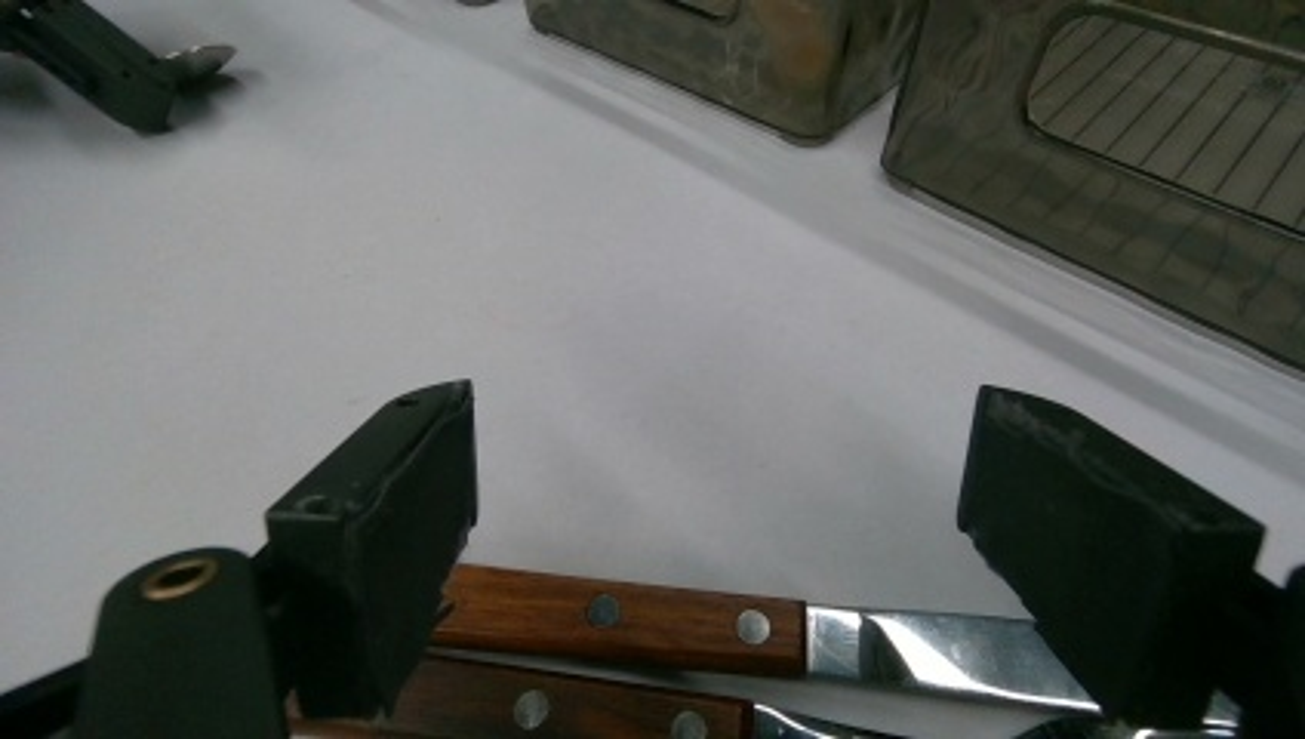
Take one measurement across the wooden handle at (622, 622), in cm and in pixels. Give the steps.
Physical span ≈ 1.3 cm
Opposite edges: (619, 660), (626, 583)
Span in pixels = sqrt((626 - 619)^2 + (660 - 583)^2) = 77 px
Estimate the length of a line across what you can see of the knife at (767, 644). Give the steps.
Physical span ≈ 1.4 cm
Opposite edges: (764, 677), (772, 597)
Span in pixels = sqrt((772 - 764)^2 + (677 - 597)^2) = 80 px
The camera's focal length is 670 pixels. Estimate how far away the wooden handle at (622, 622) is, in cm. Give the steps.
Distance = focal length * physical span / span in pixels = 670 * 1.3 / 77 = 11.3 cm
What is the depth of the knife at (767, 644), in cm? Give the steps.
Distance = focal length * physical span / span in pixels = 670 * 1.4 / 80 = 11.7 cm
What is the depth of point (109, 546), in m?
0.14
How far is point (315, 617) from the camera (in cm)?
6.3
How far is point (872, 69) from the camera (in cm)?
21.6
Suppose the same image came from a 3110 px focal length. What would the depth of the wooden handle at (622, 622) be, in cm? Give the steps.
Distance = focal length * physical span / span in pixels = 3110 * 1.3 / 77 = 52.5 cm
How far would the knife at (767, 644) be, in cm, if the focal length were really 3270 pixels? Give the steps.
Distance = focal length * physical span / span in pixels = 3270 * 1.4 / 80 = 57.2 cm
